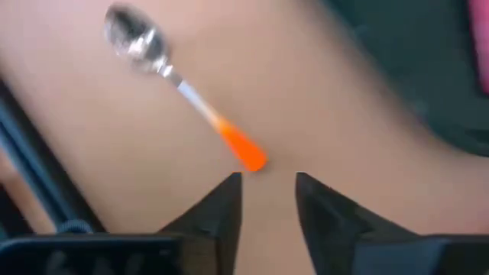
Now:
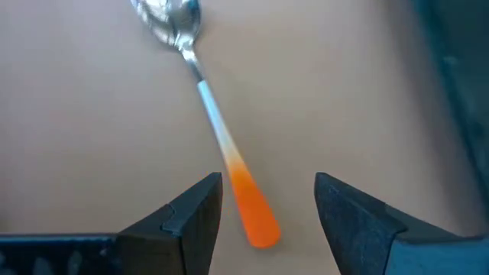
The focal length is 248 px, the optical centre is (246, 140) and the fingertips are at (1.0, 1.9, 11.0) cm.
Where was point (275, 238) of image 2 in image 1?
[264, 161]
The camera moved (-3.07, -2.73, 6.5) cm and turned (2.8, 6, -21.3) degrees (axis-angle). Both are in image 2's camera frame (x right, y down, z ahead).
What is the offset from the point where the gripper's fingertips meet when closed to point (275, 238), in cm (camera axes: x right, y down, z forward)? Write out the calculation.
Match in image 1: (264, 161)
Lens distortion: small
With the camera's turn undone = (264, 161) rotated by (-2.8, -6, 21.3) degrees = (227, 173)
Parallax in y = 173 − 238 = -65 px
Pixels from centre = 173 − 140 = 33 px
Depth = (focal length × move down − pixels from centre × move ahead) ÷ parallax = (248 × (-2.73) − 33 × 6.5) ÷ (-65) = (-677.04 − 214.5) ÷ (-65) = -891.54 ÷ (-65) = 13.7 cm
Right of the camera = (x − centre x) × depth ÷ focal length = (275 − 246) × 13.7 ÷ 248 = 1.6 cm
Down from the camera = (y − centre y) × depth ÷ focal length = (238 − 140) × 13.7 ÷ 248 = 5.4 cm
Offset = (right, down, depth) − fingertips = (1.6, 5.4, 13.7) − (1.0, 1.9, 11.0) = (0.6, 3.5, 2.7) cm
Would closing now pinch that exact spot? no
